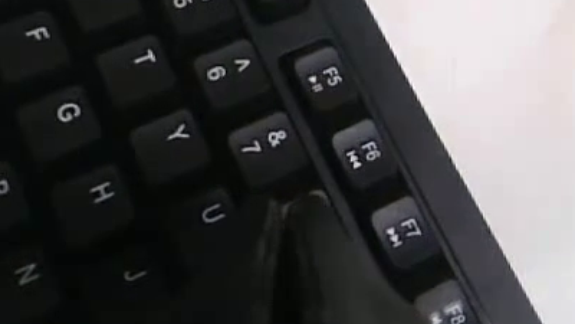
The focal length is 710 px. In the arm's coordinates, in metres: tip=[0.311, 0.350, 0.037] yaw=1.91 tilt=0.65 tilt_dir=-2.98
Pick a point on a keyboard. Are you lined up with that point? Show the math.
Keyboard: pixel (118, 36)
Where the gripper would land if lowered vertically: (258, 287)
Error right in the image ~ -0.033 m
Error up in the image ~ 0.053 m
Image right, in the arm's axes = (cos(yaw), sin(yaw)) = (cos(1.91), sin(1.91)) = (-0.333, 0.943)
Image up, in the arm's axes = (-sin(yaw), cos(yaw)) = (-0.943, -0.333)
Move = error right * image right + error up * image up = -0.033 * (-0.333, 0.943) + 0.053 * (-0.943, -0.333) = (-0.039, -0.049) m
Target = tip + move = (0.311, 0.350) + (-0.039, -0.049) = (0.272, 0.301) m
Distance to move = sqrt((-0.039)**2 + (-0.049)**2) = 0.063 m
Lined up (within 0.02 m)? 0.063 >= 0.02, so no
